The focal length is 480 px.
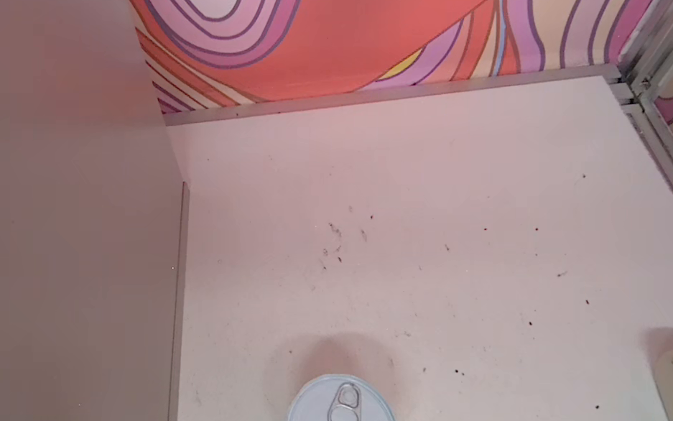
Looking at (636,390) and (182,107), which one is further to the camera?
(182,107)

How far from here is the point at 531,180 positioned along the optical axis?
20.95 inches

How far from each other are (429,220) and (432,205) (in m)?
0.02

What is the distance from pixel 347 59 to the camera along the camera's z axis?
58.0 centimetres

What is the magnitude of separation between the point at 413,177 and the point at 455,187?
1.58 inches

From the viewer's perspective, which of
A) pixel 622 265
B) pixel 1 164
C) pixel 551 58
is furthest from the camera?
pixel 551 58

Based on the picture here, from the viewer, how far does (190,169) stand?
519 mm

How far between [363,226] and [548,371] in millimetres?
183

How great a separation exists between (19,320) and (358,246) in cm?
35.4

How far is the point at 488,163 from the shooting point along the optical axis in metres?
0.54

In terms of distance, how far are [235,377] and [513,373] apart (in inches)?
8.75

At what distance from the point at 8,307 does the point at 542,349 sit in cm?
40.7

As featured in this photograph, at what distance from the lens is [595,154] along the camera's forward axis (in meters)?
0.55

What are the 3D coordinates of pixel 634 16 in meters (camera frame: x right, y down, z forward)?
(0.295, -0.188, 0.607)

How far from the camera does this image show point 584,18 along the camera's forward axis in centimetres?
59.7

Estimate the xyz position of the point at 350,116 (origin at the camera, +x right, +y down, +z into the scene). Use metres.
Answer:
(0.009, -0.098, 0.570)

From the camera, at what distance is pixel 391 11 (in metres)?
0.54

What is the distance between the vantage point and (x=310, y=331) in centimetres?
43.1

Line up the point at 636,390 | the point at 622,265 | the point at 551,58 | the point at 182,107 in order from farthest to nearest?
the point at 551,58 → the point at 182,107 → the point at 622,265 → the point at 636,390

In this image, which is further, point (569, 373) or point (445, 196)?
point (445, 196)

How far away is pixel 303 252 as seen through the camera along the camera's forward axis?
1.551 ft

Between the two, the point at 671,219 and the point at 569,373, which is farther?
the point at 671,219

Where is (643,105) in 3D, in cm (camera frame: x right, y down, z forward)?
(32.2, -10.6, 64.2)
